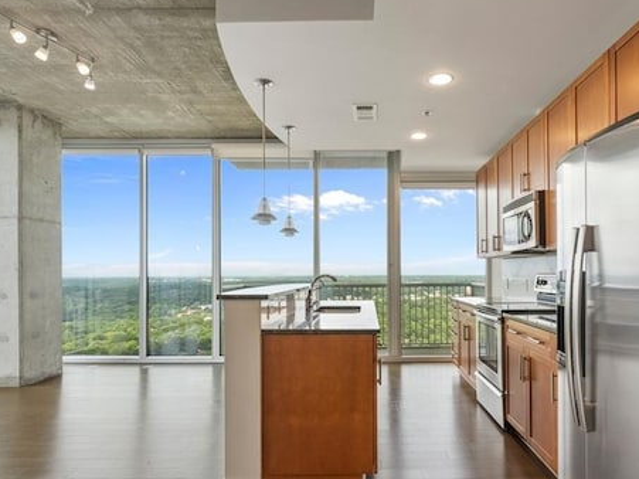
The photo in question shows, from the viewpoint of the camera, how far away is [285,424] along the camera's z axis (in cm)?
261

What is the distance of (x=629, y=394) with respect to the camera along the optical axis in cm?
147

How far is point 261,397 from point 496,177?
3.67 meters

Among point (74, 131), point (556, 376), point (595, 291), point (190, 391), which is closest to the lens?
point (595, 291)

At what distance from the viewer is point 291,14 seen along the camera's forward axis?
8.25 feet

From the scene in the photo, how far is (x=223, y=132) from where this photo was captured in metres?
6.13

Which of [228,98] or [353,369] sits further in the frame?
[228,98]

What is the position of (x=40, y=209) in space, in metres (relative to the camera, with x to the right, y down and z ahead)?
(-3.08, -0.33, 5.65)

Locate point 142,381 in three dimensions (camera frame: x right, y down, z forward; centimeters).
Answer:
(-192, 157, 533)

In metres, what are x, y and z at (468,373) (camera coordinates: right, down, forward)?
(1.54, 1.38, 4.63)

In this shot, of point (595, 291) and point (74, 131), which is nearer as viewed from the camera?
point (595, 291)

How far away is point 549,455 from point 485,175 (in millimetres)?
3722

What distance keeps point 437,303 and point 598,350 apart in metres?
4.87

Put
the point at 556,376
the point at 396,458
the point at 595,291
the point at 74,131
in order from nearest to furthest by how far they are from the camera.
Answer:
the point at 595,291, the point at 556,376, the point at 396,458, the point at 74,131

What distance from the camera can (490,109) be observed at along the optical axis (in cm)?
379

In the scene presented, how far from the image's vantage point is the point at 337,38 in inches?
105

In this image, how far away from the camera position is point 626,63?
2.41m

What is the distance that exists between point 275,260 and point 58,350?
2725 mm

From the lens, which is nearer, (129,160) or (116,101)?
(116,101)

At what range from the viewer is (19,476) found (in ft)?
9.74

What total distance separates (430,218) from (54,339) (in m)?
4.85

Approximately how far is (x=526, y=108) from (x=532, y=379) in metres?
2.17

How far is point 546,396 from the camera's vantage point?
8.50ft
